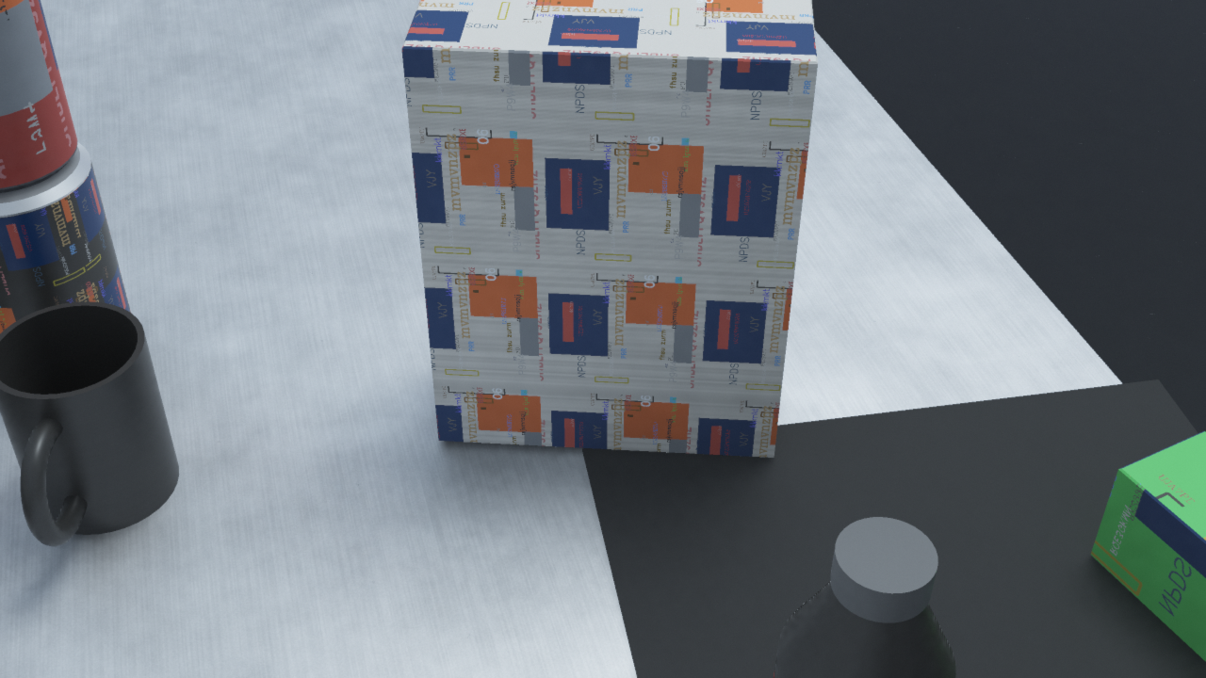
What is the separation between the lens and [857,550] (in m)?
0.42

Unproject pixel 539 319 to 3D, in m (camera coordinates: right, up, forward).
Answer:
(-0.028, 0.009, 0.630)

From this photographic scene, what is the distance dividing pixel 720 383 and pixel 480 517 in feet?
0.41

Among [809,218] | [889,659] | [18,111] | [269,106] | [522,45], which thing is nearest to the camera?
[889,659]

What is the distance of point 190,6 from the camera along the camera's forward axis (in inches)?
41.11

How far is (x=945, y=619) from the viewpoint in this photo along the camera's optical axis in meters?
0.60

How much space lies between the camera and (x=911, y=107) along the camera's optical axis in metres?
2.64

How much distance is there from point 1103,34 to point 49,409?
2.68 meters

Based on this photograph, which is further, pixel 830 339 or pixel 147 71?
pixel 147 71

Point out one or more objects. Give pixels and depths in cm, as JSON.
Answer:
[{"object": "mug", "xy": [89, 427], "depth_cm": 59.9}]

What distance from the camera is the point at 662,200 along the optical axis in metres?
0.59

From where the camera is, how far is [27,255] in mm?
660

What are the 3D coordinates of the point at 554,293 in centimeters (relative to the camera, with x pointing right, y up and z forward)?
(-2.1, 2.0, 62.0)

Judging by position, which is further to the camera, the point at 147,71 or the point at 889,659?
the point at 147,71

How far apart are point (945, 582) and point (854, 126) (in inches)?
15.19

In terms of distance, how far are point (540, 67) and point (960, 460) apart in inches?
11.09

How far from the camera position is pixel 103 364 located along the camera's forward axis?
25.80 inches

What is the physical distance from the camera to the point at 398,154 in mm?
886
